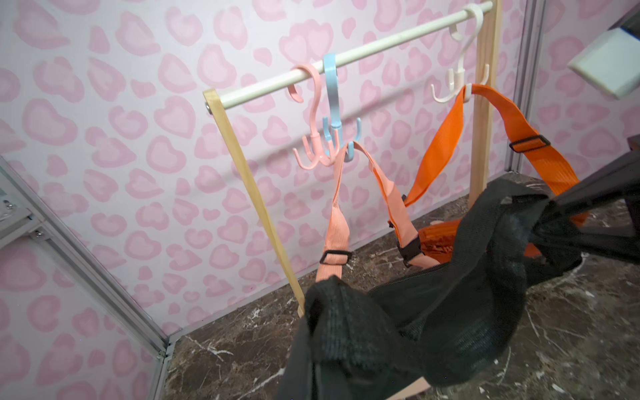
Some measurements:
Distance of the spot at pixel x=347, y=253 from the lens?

approx. 32.5 centimeters

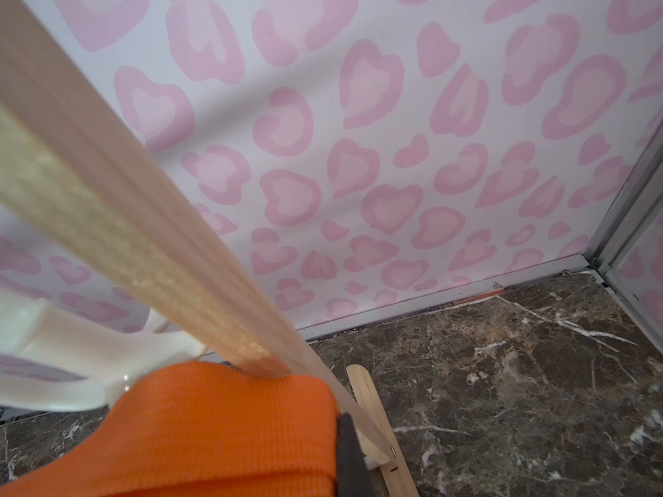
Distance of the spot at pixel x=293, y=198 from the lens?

approx. 31.2 centimeters

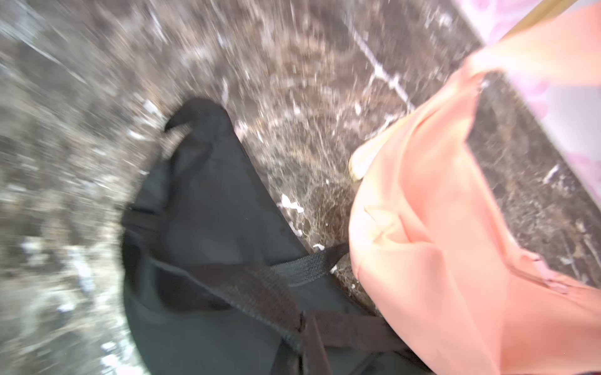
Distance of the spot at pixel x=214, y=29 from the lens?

approx. 27.4 centimeters

